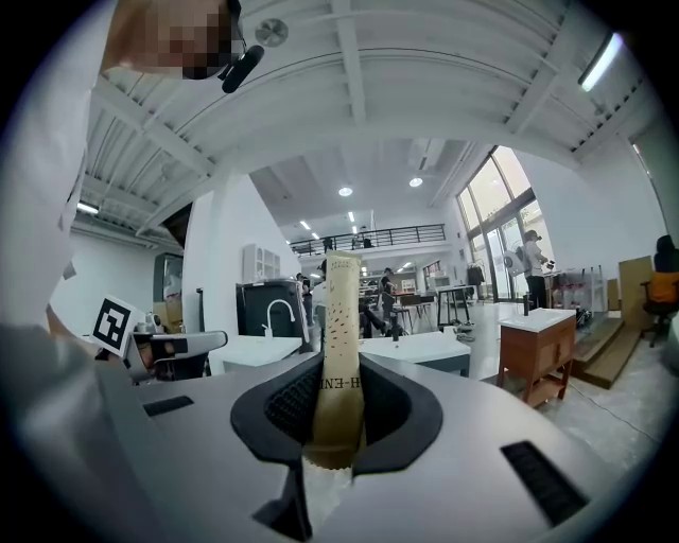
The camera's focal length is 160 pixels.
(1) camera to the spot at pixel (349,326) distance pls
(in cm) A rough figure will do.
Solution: approximately 10 centimeters
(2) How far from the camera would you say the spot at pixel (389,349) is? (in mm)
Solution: approximately 898 millimeters
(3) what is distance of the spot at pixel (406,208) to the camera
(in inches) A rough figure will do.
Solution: approximately 275 inches
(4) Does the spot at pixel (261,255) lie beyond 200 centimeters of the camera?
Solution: yes
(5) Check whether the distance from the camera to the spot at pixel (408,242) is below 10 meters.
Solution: yes
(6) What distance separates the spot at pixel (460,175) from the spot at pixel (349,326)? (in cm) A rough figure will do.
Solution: approximately 735 centimeters
